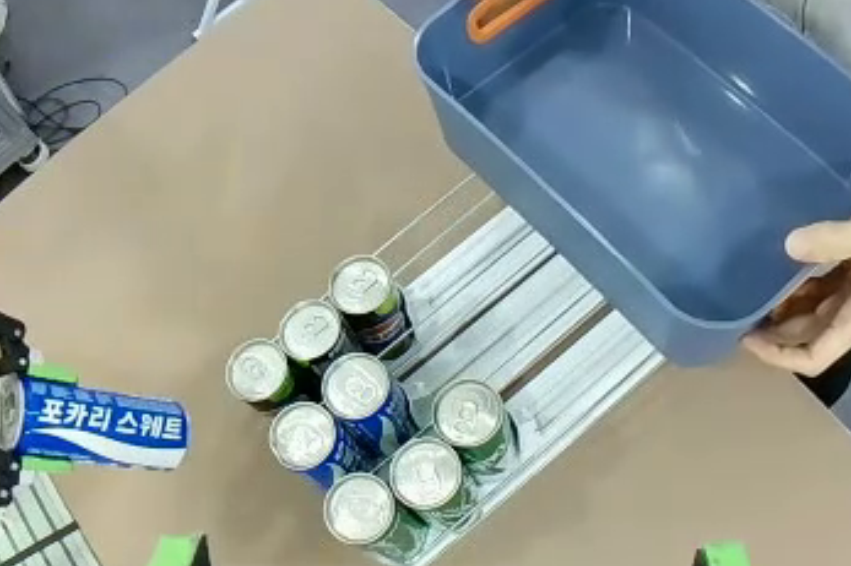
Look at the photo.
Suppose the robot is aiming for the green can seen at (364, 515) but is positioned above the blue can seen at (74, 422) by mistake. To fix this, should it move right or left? Right.
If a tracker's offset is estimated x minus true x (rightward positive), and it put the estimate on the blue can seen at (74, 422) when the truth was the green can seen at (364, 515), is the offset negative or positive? Negative.
